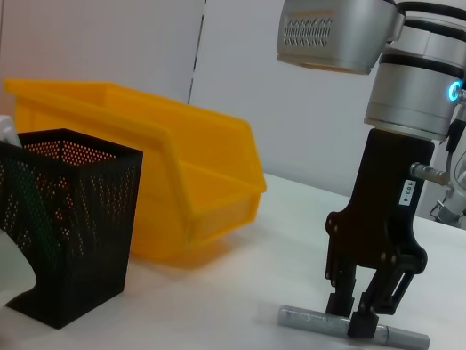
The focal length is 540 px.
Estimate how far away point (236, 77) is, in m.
0.864
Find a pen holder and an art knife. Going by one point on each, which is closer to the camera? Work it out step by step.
Pen holder: pixel (59, 222), depth ≈ 33.3 cm
Art knife: pixel (308, 320), depth ≈ 40.5 cm
Comparison: 33.3 < 40.5
Closer to the camera: pen holder
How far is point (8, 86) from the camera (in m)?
0.491
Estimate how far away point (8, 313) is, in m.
0.356
